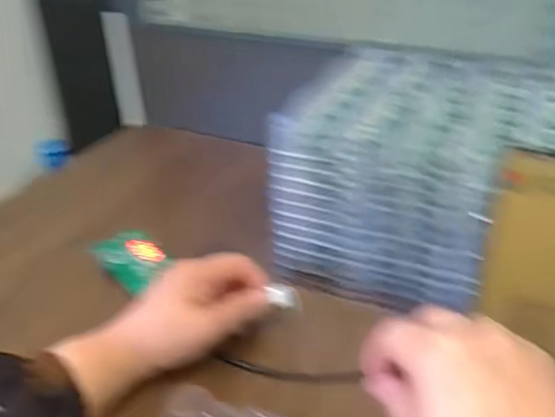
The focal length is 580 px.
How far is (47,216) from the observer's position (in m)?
0.57

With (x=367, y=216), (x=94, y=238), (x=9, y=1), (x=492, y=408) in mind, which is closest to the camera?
(x=492, y=408)

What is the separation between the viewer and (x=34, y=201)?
58.6cm

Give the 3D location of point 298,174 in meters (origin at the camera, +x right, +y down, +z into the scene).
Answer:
(0.017, -0.025, 0.430)

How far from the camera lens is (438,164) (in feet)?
1.27

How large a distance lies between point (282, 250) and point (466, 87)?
0.713 feet

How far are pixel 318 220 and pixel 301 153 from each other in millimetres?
56

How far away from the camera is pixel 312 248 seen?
0.46 meters

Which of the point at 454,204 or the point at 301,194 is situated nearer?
the point at 454,204

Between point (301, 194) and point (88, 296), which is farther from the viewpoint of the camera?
point (88, 296)

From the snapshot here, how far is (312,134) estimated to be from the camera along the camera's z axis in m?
0.42

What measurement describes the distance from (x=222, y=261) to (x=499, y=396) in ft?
0.82

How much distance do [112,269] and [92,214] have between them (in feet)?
0.29

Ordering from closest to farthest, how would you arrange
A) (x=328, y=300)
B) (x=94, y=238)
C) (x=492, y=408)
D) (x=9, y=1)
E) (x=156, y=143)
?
1. (x=492, y=408)
2. (x=328, y=300)
3. (x=94, y=238)
4. (x=156, y=143)
5. (x=9, y=1)

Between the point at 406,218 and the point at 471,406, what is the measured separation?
21.7 centimetres

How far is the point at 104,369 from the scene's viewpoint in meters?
0.37

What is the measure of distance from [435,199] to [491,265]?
0.06 metres

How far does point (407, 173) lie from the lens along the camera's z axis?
395 mm

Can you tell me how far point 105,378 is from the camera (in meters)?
0.37

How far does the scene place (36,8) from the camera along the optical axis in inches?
53.80

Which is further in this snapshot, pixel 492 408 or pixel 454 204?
pixel 454 204

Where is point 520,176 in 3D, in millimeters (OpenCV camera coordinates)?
(152, -20, 347)

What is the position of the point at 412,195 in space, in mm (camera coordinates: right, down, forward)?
(96, -9, 397)
